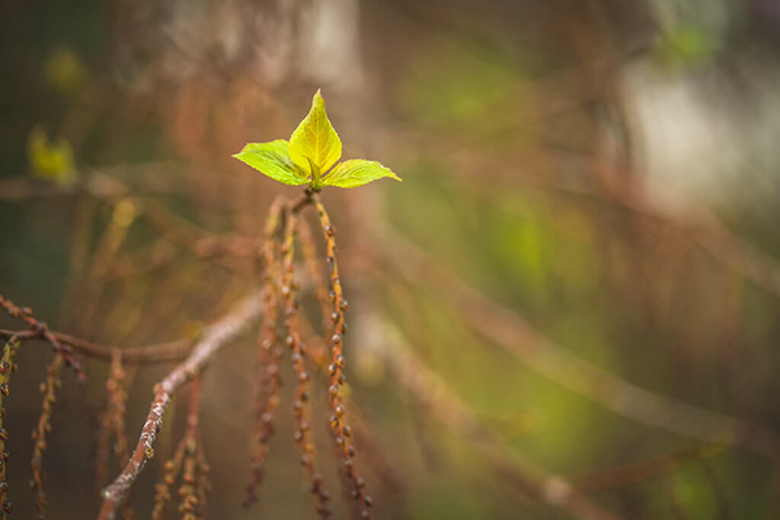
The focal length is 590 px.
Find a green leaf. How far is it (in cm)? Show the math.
Pixel: (315, 139)
Edge pixels: (312, 173), (319, 91)
Size in the image = sqrt((319 - 312)**2 + (173 - 91)**2) = 82 px
Physical size ~ 2.3 cm
Depth = focal length * physical size / size in the image = 590 * 2.3 / 82 = 16.5 cm
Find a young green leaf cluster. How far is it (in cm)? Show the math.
Pixel: (312, 156)
Edge pixels: (245, 146), (399, 178)
Size in the image = sqrt((399 - 245)**2 + (178 - 146)**2) = 157 px
Physical size ~ 4.7 cm
Depth = focal length * physical size / size in the image = 590 * 4.7 / 157 = 17.7 cm
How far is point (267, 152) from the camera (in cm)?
18.0
